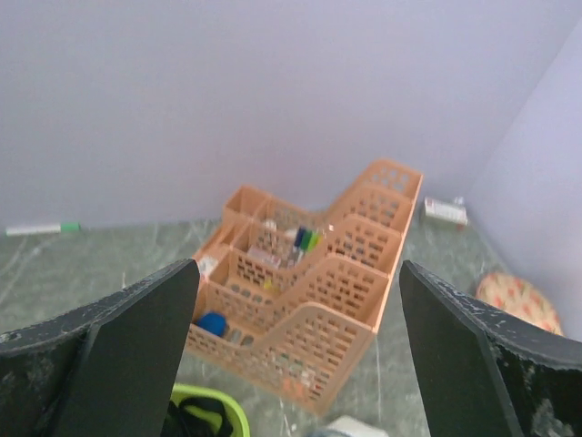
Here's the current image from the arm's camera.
Q1. Where along the depth axis is the point at (224, 35), counting from the camera (cm)? Return JSON.
A1. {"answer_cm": 61.6}

Q2. depth of the point at (4, 125)
Answer in cm. Return JSON.
A2. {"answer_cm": 62.8}

Q3. From this vantage point, how far off is the point at (235, 41) (cm)? Return JSON.
A3. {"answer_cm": 62.6}

Q4. What's the length of the vector from the point at (4, 125) to the point at (235, 41) (cm)? Return JSON.
A4. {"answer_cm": 38.1}

Q5. Which is nearer to the camera, would you say: the point at (473, 252) or the point at (363, 88)? Return JSON.
A5. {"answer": "point at (363, 88)"}

Q6. How far would I have to move to get from the point at (363, 88) to the point at (224, 35) in a straight line (cm)? Return JSON.
A6. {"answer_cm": 27.9}

